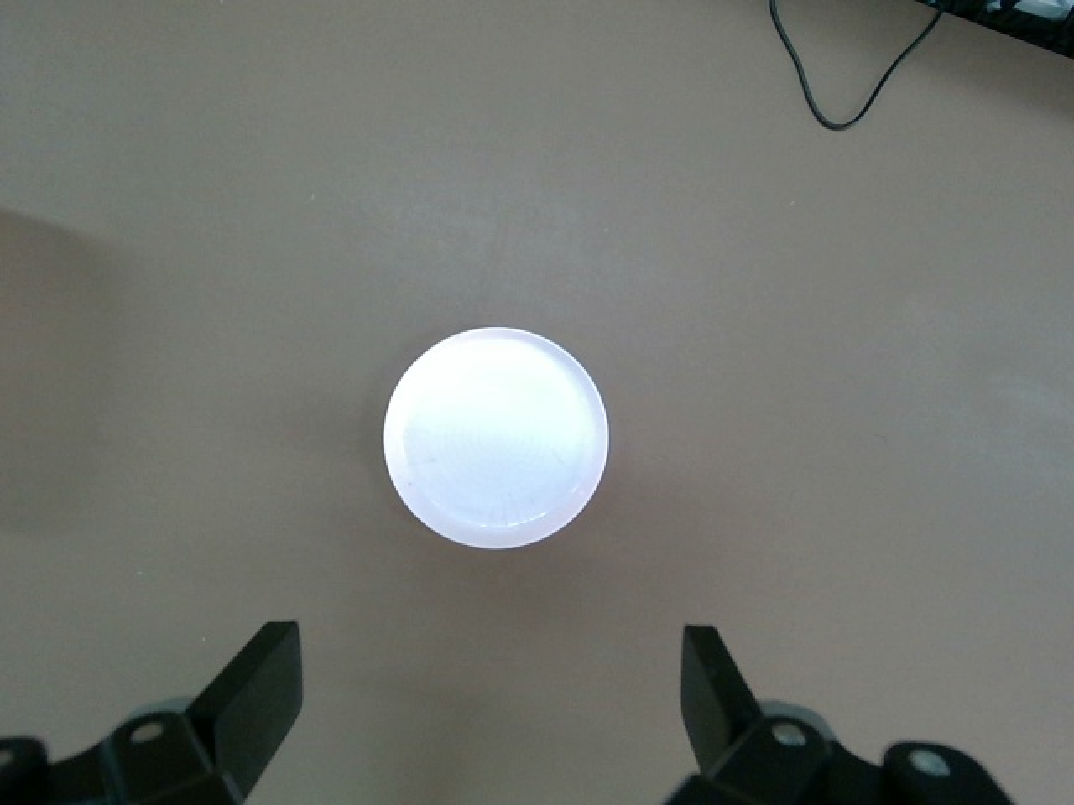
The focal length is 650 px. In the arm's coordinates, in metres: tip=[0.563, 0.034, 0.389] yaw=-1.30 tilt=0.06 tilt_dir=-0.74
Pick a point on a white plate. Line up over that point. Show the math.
White plate: pixel (497, 420)
Going straight down, the gripper lands at: (500, 437)
Gap right in the image ~ -0.002 m
Gap up in the image ~ 0.015 m
Image right, in the arm's axes = (cos(yaw), sin(yaw)) = (cos(-1.30), sin(-1.30)) = (0.267, -0.964)
Image up, in the arm's axes = (-sin(yaw), cos(yaw)) = (0.964, 0.267)
Move = gap right * image right + gap up * image up = -0.002 * (0.267, -0.964) + 0.015 * (0.964, 0.267) = (0.014, 0.006) m
Target = tip + move = (0.563, 0.034) + (0.014, 0.006) = (0.577, 0.040) m
Length of the move = sqrt(0.014**2 + 0.006**2) = 0.015 m
Lined up before moving (within 0.02 m)? 0.015 < 0.02, so yes
